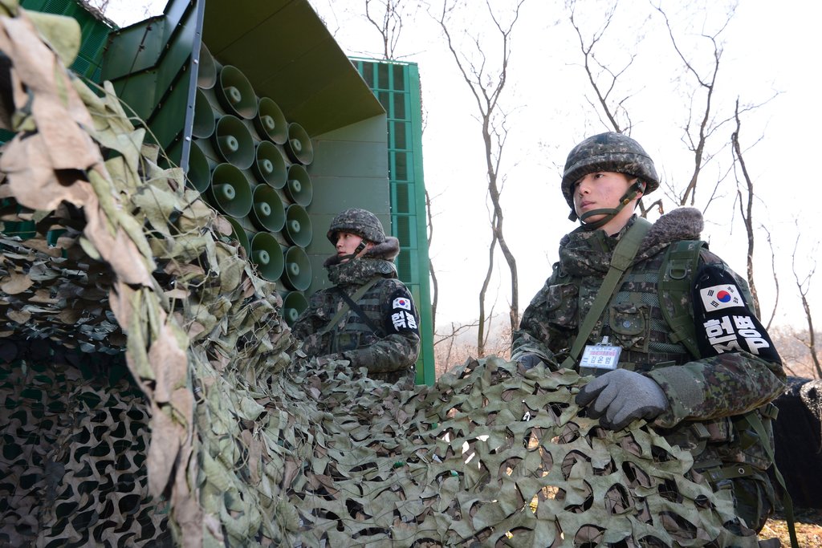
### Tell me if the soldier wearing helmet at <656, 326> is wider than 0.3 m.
yes

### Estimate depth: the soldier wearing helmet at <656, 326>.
1.77 m

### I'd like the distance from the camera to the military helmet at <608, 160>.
1.95 m

